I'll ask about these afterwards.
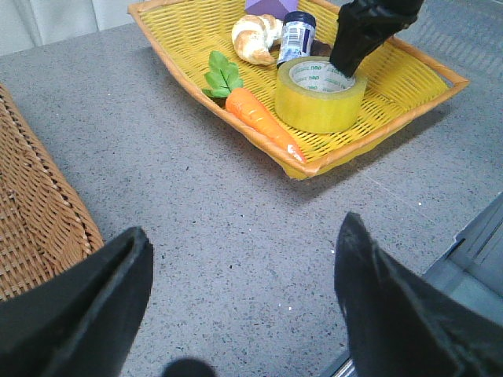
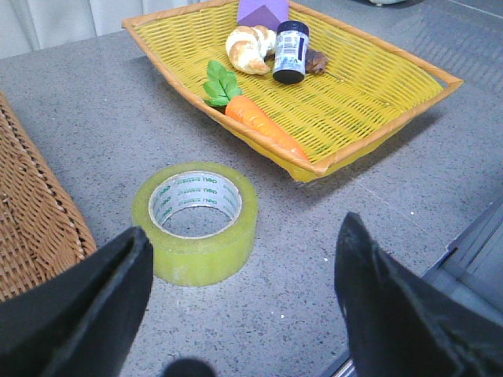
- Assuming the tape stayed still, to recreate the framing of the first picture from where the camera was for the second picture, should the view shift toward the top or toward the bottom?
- Toward the bottom.
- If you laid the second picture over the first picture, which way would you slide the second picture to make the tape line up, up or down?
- Up.
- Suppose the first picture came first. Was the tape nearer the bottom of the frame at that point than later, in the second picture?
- No.
